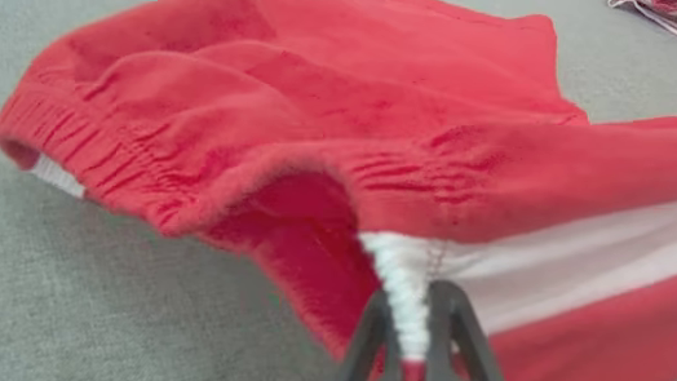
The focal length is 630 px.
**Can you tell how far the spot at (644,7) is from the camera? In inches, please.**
21.1

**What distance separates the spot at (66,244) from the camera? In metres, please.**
0.209

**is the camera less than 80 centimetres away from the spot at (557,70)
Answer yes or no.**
yes

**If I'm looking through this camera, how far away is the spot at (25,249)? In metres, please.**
0.205

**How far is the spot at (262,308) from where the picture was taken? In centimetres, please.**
20.1

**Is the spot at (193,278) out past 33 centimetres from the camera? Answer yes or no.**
no

